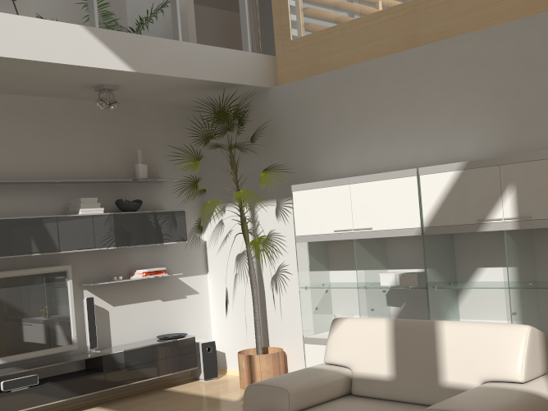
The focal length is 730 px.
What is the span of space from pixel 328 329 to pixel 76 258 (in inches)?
90.0

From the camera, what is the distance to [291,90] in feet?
21.4

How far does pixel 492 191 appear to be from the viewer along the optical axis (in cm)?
479

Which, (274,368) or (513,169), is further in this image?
(274,368)

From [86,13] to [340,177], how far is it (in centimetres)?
364

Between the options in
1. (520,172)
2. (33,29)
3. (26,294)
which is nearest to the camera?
(520,172)

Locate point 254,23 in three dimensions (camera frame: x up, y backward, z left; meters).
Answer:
(1.71, -6.90, 0.18)

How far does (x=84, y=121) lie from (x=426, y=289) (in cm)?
337

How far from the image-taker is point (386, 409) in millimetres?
3756

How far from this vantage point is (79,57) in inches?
207

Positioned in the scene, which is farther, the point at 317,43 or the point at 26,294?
the point at 317,43

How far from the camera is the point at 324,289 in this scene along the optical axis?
621 centimetres

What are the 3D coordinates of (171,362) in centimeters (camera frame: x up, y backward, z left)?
(-144, -662, 94)

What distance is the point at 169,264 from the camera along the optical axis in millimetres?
7063

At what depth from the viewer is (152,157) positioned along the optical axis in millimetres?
7028

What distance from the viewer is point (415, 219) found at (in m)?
5.20

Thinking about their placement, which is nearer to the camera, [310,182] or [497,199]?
[497,199]

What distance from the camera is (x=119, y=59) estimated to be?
5.51 meters

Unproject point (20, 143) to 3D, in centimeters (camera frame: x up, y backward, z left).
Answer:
(52, -605, 212)

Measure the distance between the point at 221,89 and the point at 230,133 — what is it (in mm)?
639

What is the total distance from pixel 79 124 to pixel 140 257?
1.35m

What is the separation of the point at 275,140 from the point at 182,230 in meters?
1.22

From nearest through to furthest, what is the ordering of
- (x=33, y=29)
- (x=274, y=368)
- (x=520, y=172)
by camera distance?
(x=520, y=172), (x=33, y=29), (x=274, y=368)
